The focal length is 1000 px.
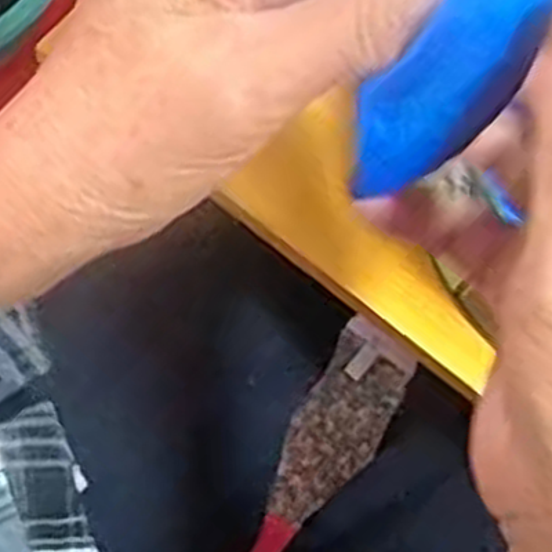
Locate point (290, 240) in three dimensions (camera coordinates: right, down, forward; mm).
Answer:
(6, -14, 393)

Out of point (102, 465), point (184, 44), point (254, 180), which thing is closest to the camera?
point (184, 44)

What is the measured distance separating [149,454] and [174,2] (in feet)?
1.056

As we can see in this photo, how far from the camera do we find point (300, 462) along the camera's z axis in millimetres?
522

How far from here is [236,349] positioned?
1.683 feet

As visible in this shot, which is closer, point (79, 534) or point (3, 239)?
point (3, 239)

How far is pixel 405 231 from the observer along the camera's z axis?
28.6 cm

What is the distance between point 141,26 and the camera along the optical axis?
0.216m

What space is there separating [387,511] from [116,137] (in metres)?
0.322

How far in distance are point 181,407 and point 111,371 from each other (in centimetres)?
4.6

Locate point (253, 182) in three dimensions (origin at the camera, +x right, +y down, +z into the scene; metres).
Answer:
(-0.009, -0.036, 0.383)

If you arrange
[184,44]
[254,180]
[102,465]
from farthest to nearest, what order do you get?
[102,465] > [254,180] > [184,44]

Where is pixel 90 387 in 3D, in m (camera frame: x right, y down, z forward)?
(-0.088, 0.053, 0.471)

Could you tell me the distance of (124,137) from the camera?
0.221 m

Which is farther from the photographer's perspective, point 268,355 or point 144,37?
point 268,355

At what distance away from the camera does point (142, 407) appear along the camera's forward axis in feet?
1.621

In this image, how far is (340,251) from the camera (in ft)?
1.330

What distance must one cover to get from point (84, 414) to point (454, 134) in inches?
10.97

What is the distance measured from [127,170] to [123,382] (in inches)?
10.81

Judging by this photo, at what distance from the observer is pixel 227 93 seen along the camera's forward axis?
216mm

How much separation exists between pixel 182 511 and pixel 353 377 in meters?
0.111

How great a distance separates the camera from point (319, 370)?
0.529m
